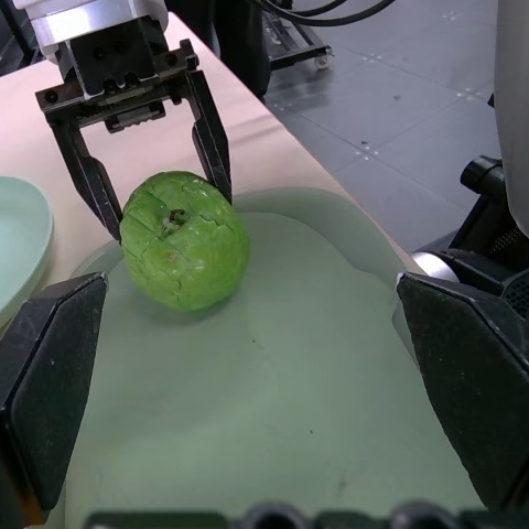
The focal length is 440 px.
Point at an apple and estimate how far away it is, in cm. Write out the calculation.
Location: (186, 245)
Endpoints: (139, 187), (225, 297)
Size in the image = sqrt((225 - 139)**2 + (297 - 187)**2) = 140 px
Real size ~ 7.4 cm
Depth = focal length * real size / size in the image = 440 * 7.4 / 140 = 23.3 cm
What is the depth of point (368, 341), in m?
0.21
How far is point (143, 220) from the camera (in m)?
0.22
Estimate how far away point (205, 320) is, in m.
0.24
